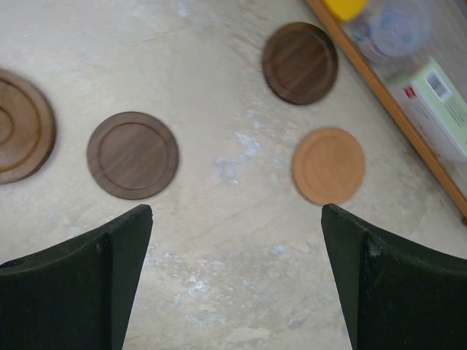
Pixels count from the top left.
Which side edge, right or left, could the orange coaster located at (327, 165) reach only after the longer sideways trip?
Left
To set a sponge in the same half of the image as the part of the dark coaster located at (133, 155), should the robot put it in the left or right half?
Left
